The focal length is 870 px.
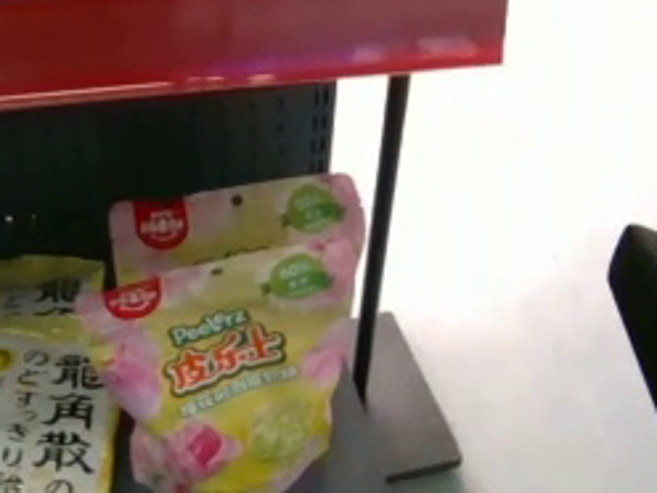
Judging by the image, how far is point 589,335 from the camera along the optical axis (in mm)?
1486

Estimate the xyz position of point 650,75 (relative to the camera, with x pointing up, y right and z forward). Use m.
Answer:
(0.381, 0.713, 2.094)

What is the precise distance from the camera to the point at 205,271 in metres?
0.521

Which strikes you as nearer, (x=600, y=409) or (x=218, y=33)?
(x=218, y=33)

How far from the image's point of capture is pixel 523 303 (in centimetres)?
154.3

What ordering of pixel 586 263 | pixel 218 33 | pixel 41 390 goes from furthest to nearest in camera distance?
1. pixel 586 263
2. pixel 41 390
3. pixel 218 33

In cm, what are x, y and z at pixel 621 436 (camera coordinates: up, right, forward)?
(-27.8, 42.2, 133.1)

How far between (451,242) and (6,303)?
105.9 centimetres

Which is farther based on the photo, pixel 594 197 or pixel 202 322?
pixel 594 197

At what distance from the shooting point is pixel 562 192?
1.787 metres

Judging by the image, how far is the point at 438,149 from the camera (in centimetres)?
187.7

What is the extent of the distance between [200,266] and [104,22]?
22.2 centimetres

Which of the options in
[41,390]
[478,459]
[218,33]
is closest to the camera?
[218,33]

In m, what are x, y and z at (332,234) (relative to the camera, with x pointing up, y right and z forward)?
(0.008, 0.002, 0.588)

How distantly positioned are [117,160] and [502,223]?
1.081 meters

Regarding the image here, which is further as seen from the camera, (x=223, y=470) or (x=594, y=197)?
(x=594, y=197)

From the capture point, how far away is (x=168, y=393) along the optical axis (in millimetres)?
555

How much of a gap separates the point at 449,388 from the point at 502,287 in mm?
265

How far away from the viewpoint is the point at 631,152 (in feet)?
6.215

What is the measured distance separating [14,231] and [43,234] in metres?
0.026

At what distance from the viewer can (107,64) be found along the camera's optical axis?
12.72 inches

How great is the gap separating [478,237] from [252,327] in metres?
1.166

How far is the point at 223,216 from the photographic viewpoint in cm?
57.9
